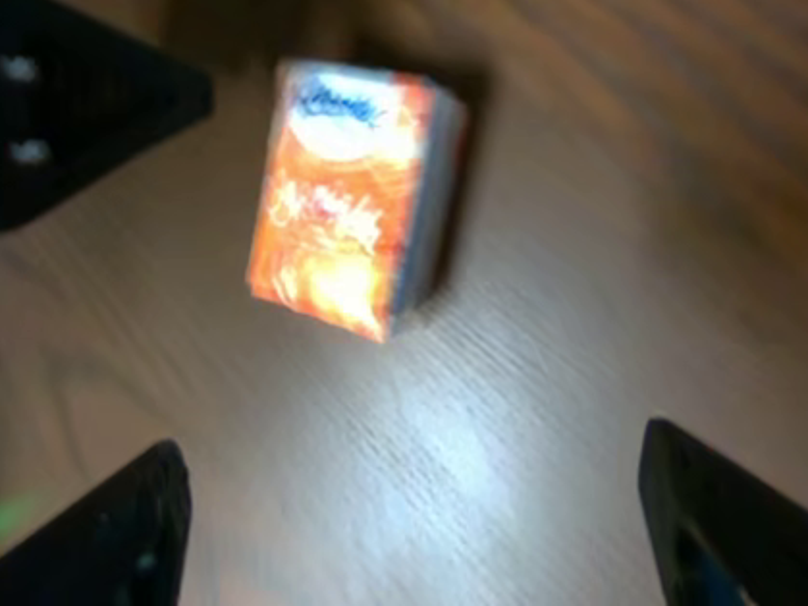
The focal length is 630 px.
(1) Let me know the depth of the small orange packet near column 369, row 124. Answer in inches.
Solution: 6.7 in
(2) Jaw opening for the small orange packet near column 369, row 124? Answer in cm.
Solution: 5.5 cm
